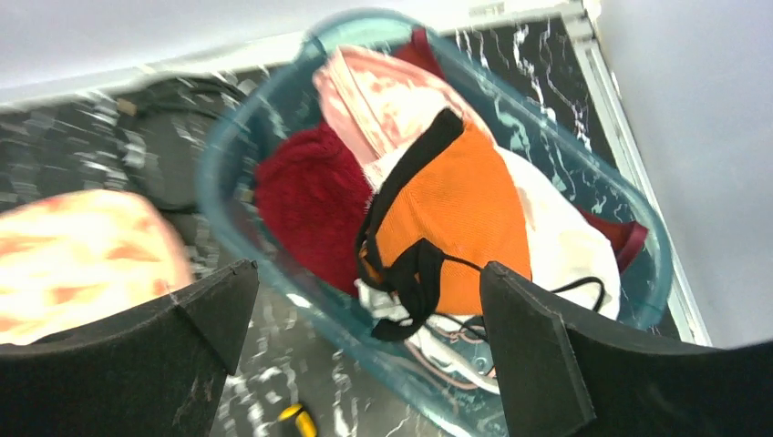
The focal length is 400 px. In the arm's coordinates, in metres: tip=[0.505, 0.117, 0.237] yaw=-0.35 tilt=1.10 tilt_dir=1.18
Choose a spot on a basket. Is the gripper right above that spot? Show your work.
Basket: at (365, 20)
Spot straight below the gripper: (360, 288)
Error right in the picture: about 0.003 m
Error up in the picture: about 0.235 m
Picture right, in the arm's axes = (cos(yaw), sin(yaw)) = (cos(-0.35), sin(-0.35)) = (0.939, -0.343)
Picture up, in the arm's axes = (-sin(yaw), cos(yaw)) = (0.343, 0.939)
Move = error right * picture right + error up * picture up = 0.003 * (0.939, -0.343) + 0.235 * (0.343, 0.939) = (0.083, 0.220) m
Goal = tip + move = (0.505, 0.117) + (0.083, 0.220) = (0.588, 0.337) m
Length of the move = sqrt(0.083^2 + 0.220^2) = 0.235 m
Lined up (within 0.02 m)? 0.235 >= 0.02, so no
